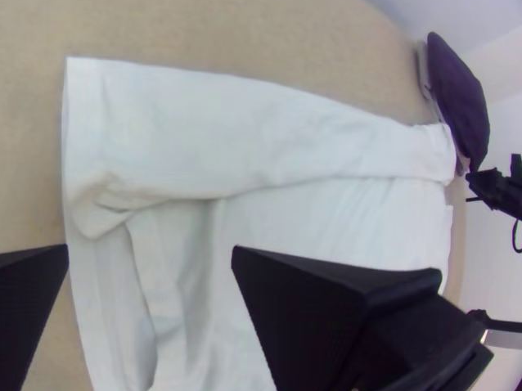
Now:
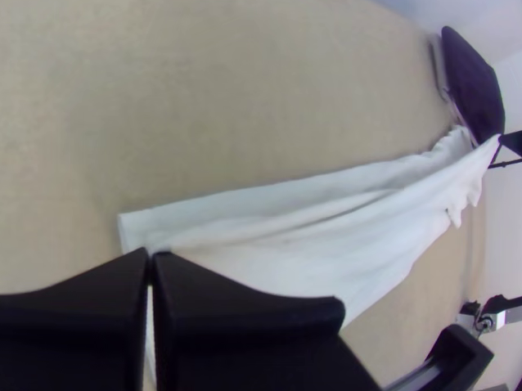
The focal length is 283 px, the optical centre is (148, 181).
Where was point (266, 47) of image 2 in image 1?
out of view
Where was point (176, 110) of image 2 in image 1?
[142, 4]
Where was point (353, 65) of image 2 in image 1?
[327, 25]
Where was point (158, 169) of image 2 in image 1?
[114, 41]
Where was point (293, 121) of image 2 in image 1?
[256, 40]
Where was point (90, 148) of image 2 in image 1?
[57, 16]
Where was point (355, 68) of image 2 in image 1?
[328, 28]
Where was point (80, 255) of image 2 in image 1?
[19, 100]
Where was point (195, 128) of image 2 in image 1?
[157, 19]
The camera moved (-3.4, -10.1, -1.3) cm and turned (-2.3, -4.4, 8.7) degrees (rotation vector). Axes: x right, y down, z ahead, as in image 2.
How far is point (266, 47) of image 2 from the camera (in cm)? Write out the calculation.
Match in image 1: out of view, so can't triangulate
Depth ≈ 23.2 cm
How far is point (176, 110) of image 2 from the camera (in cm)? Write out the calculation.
Match in image 1: (142, 4)
Lens distortion: too large to triangulate
Depth ≈ 21.1 cm
